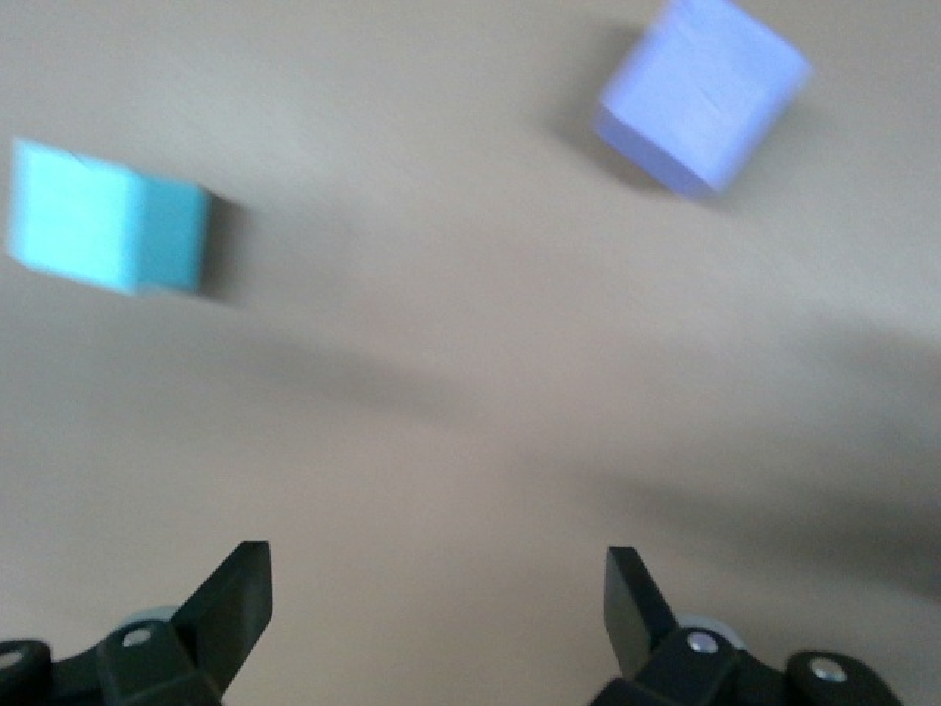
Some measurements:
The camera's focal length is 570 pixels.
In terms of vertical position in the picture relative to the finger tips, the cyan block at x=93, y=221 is further up.
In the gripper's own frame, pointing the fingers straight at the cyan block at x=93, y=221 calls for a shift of 17.8 centimeters to the left and 12.0 centimeters up.
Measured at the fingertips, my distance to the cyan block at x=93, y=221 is 24.7 centimeters.
